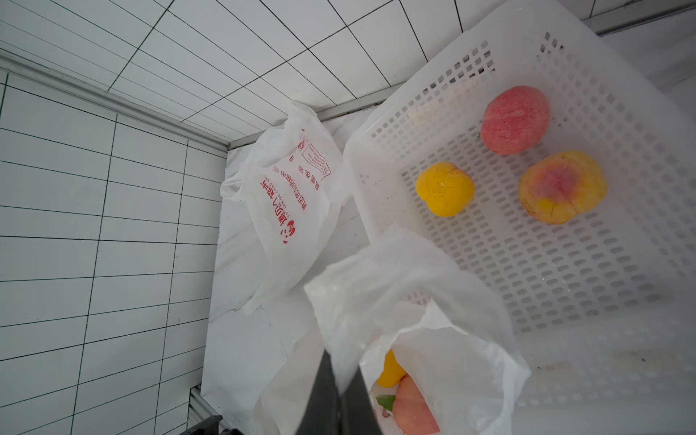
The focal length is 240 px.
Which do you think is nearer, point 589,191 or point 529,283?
point 589,191

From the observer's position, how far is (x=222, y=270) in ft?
2.392

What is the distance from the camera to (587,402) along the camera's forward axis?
0.631ft

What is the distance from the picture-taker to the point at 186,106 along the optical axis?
60.1 centimetres

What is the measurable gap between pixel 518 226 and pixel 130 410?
953mm

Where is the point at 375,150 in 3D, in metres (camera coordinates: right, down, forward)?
(0.055, -0.094, 0.365)

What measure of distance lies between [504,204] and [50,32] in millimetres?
764

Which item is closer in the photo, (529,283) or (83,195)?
(529,283)

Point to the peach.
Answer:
[415, 411]

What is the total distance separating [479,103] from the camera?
12.97 inches

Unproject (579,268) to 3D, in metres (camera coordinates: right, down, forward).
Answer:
(0.269, 0.053, 0.270)

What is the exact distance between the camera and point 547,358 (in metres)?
0.255

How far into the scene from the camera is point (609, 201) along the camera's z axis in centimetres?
25.7

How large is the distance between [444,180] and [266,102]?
434 mm

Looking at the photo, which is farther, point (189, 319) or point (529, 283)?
point (189, 319)

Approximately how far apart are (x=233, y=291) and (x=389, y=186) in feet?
1.752

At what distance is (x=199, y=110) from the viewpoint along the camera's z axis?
0.616 metres

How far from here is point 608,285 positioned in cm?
25.5
